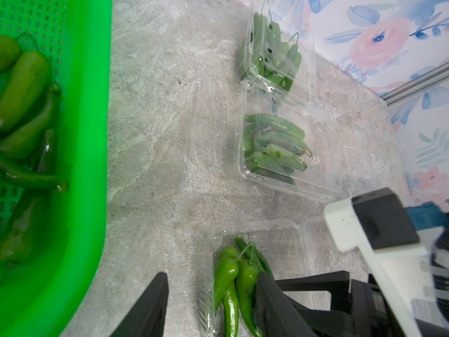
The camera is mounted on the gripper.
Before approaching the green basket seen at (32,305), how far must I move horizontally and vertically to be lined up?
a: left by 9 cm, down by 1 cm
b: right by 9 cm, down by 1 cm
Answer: a
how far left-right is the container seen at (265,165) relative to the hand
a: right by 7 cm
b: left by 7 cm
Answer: a
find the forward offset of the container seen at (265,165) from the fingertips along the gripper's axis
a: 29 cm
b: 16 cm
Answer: b
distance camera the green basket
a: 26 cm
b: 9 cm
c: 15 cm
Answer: b
